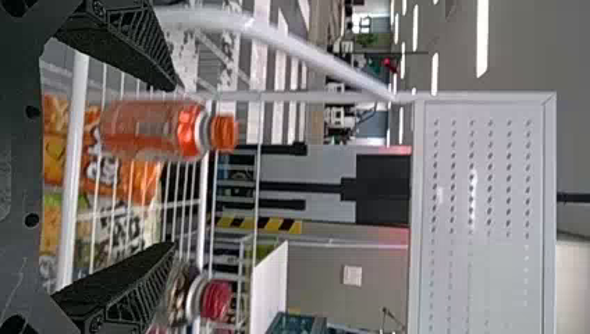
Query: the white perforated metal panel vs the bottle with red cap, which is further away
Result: white perforated metal panel
